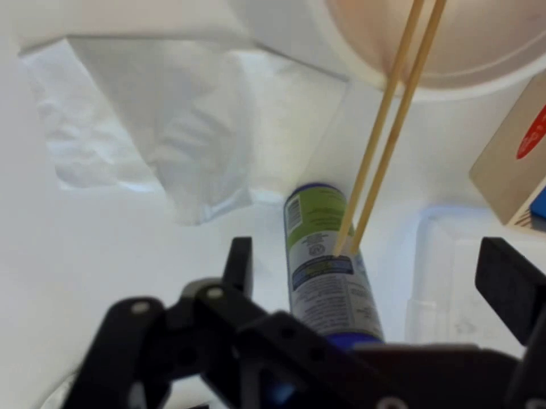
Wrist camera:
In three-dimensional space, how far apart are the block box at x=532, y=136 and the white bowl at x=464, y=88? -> About 3.5 in
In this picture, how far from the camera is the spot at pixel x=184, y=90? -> About 10.9 in
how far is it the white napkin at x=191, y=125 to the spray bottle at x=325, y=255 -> About 5.0 in
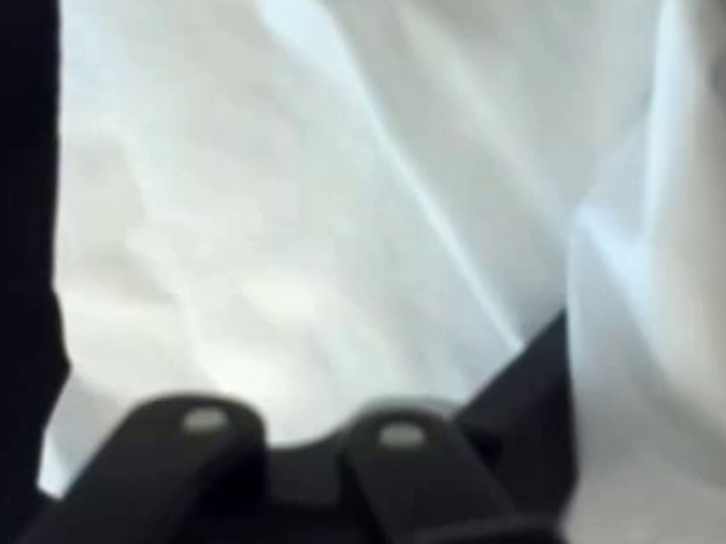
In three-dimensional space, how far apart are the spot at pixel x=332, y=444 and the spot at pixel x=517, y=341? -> About 1.6 in
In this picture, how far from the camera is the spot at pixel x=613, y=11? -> About 6.5 in
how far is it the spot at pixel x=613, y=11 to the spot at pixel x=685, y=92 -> About 0.7 in
